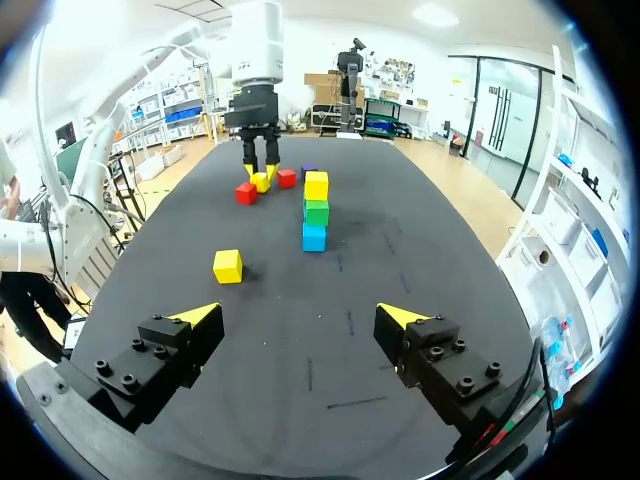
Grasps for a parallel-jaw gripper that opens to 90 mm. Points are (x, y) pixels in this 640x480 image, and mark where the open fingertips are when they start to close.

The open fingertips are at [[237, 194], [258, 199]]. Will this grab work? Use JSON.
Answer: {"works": true}

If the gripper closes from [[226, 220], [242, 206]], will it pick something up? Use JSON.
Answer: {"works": false, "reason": "misses"}

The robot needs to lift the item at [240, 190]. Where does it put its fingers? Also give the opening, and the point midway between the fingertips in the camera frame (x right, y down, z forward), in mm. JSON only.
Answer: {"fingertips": [[230, 202], [263, 193]], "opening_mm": 68, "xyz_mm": [-114, -69, 395]}

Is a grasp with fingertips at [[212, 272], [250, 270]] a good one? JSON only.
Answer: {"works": true}

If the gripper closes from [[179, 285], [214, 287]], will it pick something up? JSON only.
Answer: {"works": false, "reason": "finger_hits_object"}

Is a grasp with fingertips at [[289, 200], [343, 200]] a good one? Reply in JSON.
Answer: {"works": true}

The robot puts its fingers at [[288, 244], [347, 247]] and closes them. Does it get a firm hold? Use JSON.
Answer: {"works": false, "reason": "misses"}

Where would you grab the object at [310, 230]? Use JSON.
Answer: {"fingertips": [[296, 201], [335, 203]]}

